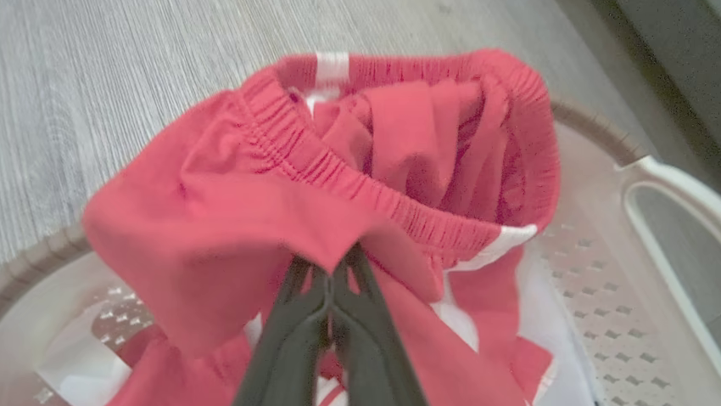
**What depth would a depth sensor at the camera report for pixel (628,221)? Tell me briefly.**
It's roughly 19.5 centimeters from the lens.

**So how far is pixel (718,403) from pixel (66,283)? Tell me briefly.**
~27.1 centimeters

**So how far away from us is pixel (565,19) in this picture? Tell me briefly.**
The camera is 40.3 centimeters from pixel (565,19).

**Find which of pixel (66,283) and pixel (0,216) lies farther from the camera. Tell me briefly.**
My answer is pixel (0,216).

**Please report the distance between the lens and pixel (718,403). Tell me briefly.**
That's 18.0 centimeters.

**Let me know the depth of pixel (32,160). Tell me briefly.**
29.5 centimeters or so.

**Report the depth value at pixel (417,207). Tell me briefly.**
Roughly 14.1 centimeters from the viewpoint.

